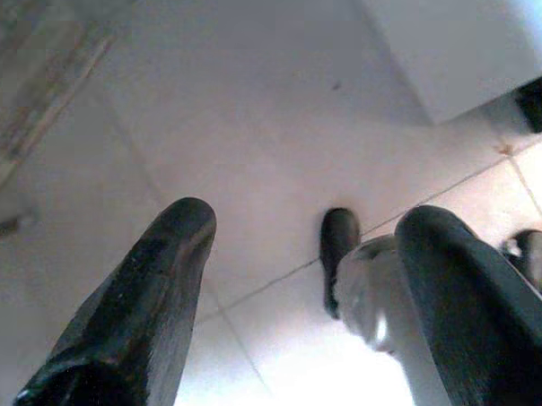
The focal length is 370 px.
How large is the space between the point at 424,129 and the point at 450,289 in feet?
1.891

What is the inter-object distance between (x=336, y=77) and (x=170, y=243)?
58.3cm

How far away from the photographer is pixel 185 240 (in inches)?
3.14

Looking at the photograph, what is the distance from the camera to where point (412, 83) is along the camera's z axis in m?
0.597

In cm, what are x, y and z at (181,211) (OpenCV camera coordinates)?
(-2.3, 0.2, 9.5)

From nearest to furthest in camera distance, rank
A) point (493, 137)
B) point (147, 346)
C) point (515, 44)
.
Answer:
point (147, 346) < point (515, 44) < point (493, 137)

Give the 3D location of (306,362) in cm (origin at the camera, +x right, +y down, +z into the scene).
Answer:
(6.2, 27.9, 63.4)

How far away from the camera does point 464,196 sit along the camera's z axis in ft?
1.995

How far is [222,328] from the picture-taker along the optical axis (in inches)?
25.56

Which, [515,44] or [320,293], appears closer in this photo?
[515,44]

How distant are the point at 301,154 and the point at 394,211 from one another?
0.181 meters

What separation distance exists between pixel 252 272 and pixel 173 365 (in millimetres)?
571

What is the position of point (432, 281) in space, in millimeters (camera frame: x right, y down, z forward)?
(37, 18, 82)

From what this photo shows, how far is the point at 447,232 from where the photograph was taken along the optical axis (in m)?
0.082

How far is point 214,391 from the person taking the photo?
65.9cm

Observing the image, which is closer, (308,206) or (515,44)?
(515,44)

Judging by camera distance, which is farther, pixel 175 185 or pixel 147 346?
pixel 175 185

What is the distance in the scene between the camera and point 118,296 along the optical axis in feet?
0.202

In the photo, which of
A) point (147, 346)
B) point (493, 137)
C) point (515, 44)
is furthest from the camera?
point (493, 137)

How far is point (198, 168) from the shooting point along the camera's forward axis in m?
0.634

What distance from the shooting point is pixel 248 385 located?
0.651 m

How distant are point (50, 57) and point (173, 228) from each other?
703 mm

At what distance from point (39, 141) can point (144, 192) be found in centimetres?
21.7
